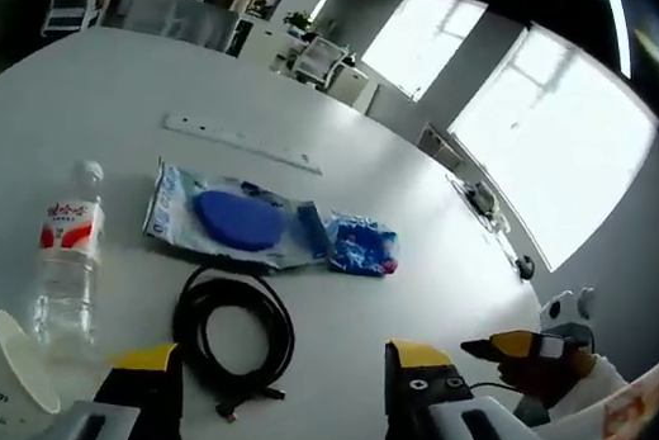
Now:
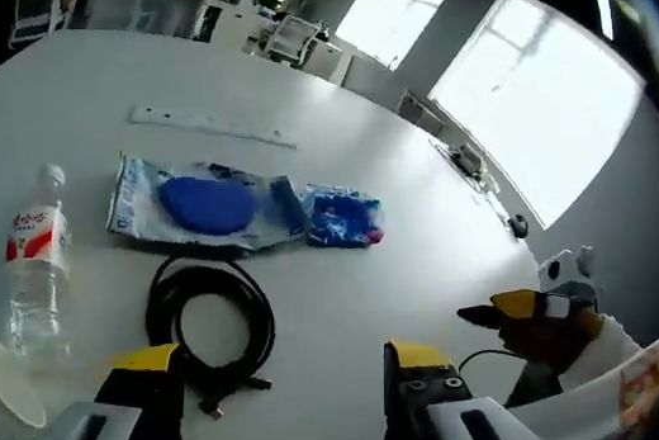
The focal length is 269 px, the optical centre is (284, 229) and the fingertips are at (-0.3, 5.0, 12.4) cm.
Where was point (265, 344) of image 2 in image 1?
[284, 357]
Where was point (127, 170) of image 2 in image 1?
[165, 177]
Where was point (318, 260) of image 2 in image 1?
[338, 284]
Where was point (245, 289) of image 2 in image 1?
[268, 304]
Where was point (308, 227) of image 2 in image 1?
[330, 253]
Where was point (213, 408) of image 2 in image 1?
[229, 413]
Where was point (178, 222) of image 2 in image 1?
[210, 233]
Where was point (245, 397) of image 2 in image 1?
[258, 405]
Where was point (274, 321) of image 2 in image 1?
[294, 336]
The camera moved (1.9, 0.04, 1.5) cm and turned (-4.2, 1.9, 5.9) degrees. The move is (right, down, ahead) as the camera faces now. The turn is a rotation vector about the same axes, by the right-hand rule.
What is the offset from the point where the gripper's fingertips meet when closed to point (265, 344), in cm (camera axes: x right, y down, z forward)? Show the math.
Same point in image 1: (284, 357)
Lens distortion: too large to triangulate
Estimated depth: about 19.8 cm
Right of the camera: about -1.5 cm
Down from the camera: about 9.1 cm
Offset = (right, down, depth) - fingertips = (-1.5, 9.1, 19.8) - (-0.3, 5.0, 12.4) = (-1.2, 4.1, 7.4) cm
If I closed now, would that point be between the fingertips? no
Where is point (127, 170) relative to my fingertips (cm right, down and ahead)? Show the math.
Same point in image 1: (165, 177)
Lens distortion: too large to triangulate
Estimated depth: about 23.0 cm
Right of the camera: about -15.7 cm
Down from the camera: about -5.8 cm
Offset = (right, down, depth) - fingertips = (-15.7, -5.8, 23.0) - (-0.3, 5.0, 12.4) = (-15.4, -10.8, 10.6) cm
If I closed now, would that point be between the fingertips? no
